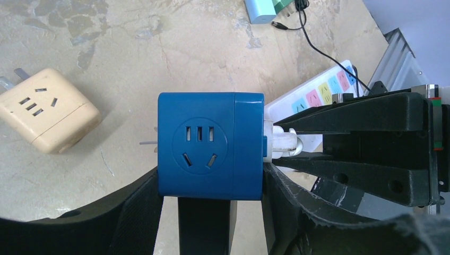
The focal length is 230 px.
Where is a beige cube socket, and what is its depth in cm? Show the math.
Position in the image: (50, 109)
Endpoints: (23, 137), (72, 85)
Apparent size = √((72 − 23)² + (137 − 85)²) = 71 px
Actual size ≈ 5.7 cm
Depth = focal length × actual size / apparent size = 230 × 5.7 / 71 = 18.5 cm
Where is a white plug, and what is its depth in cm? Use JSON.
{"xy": [280, 143], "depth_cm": 16.8}
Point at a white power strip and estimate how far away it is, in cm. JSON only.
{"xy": [318, 98], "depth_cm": 39.5}
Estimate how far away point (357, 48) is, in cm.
51.6
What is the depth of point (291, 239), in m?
0.09
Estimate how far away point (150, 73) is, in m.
0.29
